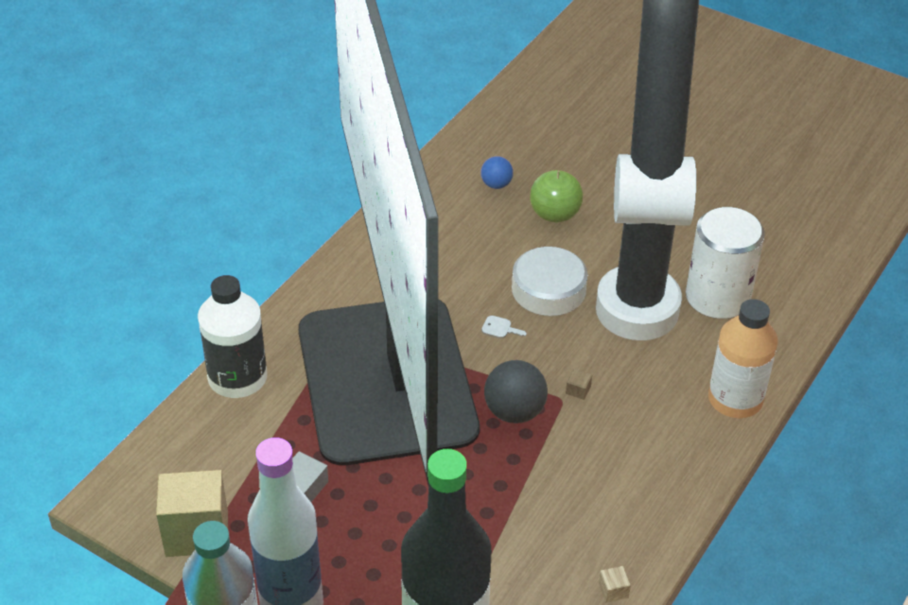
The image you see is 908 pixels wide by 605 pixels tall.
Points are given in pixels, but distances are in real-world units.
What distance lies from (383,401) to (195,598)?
0.372 meters

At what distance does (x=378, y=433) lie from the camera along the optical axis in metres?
1.588

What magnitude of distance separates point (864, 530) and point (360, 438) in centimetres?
129.6

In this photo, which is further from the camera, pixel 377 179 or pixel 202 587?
pixel 377 179

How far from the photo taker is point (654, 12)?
1490 millimetres

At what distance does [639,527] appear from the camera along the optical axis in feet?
4.989

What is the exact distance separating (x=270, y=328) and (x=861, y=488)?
4.393 ft

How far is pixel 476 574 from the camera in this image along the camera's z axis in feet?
4.111

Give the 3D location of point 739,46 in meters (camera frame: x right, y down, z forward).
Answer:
(0.390, -0.350, 2.085)

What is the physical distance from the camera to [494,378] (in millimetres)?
1580

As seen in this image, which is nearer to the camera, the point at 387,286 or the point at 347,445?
the point at 387,286

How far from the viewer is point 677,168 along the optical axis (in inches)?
61.65

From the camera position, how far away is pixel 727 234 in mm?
1660

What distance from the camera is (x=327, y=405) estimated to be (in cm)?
161.4

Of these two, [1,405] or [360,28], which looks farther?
[1,405]

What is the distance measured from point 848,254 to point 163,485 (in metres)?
0.851

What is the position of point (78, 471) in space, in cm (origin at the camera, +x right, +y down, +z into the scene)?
(-65.4, 29.4, 264.9)
